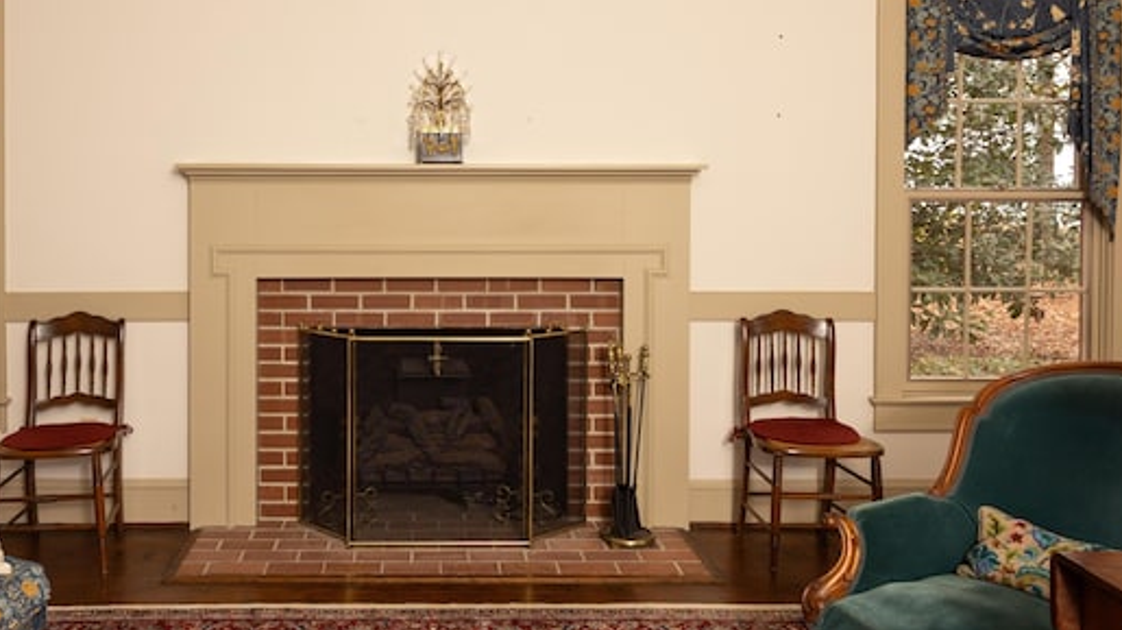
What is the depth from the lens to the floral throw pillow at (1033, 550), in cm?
245.9
